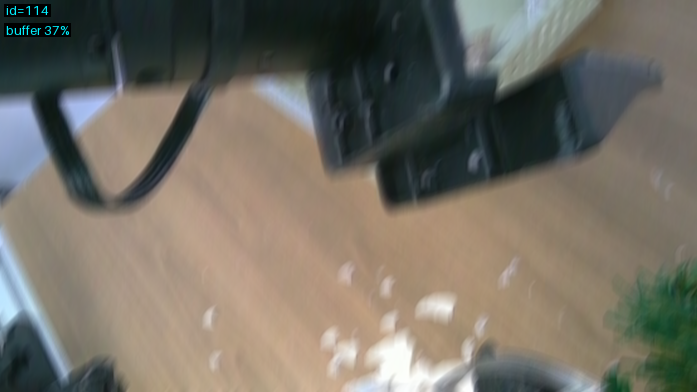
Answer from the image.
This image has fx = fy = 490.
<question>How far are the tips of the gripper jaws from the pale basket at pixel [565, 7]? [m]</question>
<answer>0.366</answer>
